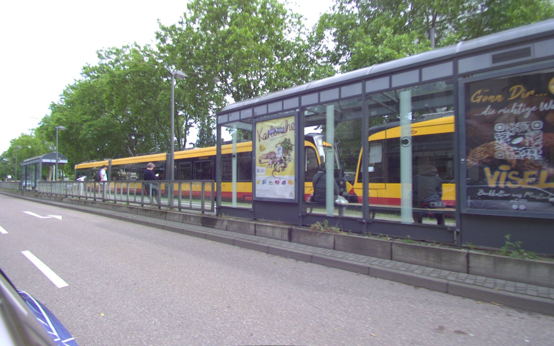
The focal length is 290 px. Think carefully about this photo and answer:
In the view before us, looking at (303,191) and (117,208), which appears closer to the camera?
(303,191)

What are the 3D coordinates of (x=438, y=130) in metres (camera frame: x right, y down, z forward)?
(5.36, -1.30, 9.32)

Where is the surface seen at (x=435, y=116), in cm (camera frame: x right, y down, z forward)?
(555, -183, 982)

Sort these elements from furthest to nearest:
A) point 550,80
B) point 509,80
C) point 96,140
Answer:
1. point 96,140
2. point 509,80
3. point 550,80

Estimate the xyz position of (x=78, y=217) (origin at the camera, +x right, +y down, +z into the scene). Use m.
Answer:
(-7.95, 1.80, 11.75)

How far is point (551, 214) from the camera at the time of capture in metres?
3.39

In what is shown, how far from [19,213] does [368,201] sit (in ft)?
55.2

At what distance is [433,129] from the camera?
9451 millimetres

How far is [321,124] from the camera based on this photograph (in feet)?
25.0

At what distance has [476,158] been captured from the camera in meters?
3.97

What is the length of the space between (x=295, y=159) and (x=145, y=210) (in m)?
6.43

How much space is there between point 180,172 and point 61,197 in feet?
23.0

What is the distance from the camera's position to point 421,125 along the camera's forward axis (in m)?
9.66

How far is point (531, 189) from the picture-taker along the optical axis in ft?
11.8

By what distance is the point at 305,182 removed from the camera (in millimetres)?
5867

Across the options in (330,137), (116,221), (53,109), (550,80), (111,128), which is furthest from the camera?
(53,109)

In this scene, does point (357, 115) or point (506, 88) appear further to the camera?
point (357, 115)

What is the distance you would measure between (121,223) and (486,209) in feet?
32.8

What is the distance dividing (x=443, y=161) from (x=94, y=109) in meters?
43.9

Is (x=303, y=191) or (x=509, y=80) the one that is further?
(x=303, y=191)

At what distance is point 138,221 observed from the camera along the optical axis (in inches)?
368

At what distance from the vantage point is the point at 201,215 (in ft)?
26.1

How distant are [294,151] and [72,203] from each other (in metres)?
14.8
